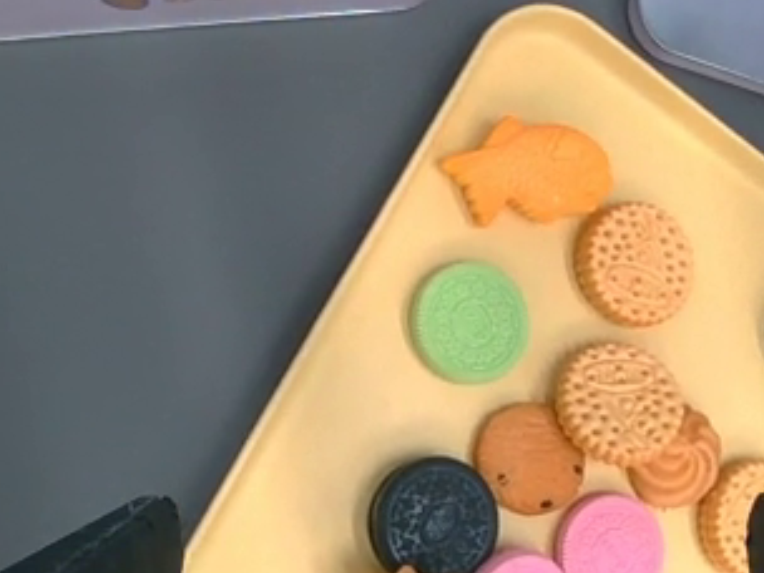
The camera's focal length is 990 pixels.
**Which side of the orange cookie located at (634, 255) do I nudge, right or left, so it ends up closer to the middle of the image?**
Right.

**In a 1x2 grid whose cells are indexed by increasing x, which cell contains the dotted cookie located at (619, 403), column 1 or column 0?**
Column 1.

